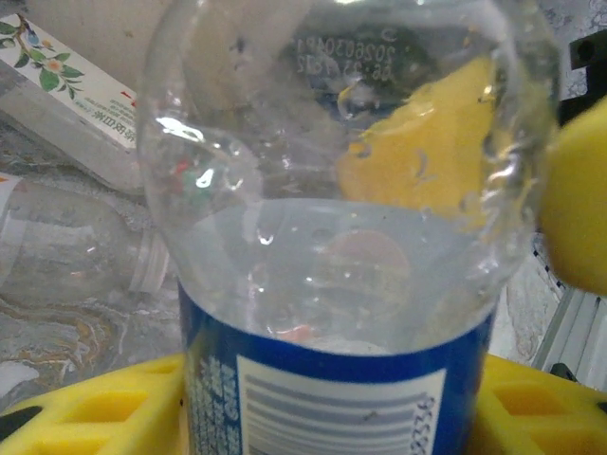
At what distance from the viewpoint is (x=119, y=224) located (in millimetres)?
245

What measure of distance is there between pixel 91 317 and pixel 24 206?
0.084 metres

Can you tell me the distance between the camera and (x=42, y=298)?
232mm

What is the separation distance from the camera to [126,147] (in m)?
0.239

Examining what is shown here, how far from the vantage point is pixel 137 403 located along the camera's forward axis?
0.068m

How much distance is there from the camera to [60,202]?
21.2 centimetres

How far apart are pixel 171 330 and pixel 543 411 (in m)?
0.243

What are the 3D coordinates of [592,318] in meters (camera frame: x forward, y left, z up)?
(0.559, -0.432, -0.137)

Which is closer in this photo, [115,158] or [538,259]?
[115,158]

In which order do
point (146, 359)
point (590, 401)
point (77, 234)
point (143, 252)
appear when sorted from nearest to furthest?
point (590, 401), point (77, 234), point (146, 359), point (143, 252)

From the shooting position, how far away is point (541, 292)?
0.521 m

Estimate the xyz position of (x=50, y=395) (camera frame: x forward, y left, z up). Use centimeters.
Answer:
(6.8, 4.7, -3.1)

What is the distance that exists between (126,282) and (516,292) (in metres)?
0.467

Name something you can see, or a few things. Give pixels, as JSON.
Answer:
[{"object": "clear bottle", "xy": [341, 190]}]

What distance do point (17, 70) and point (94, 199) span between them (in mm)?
91

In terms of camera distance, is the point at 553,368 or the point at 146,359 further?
the point at 553,368

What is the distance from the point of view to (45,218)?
19.9cm

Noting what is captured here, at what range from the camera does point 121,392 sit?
7.0 centimetres
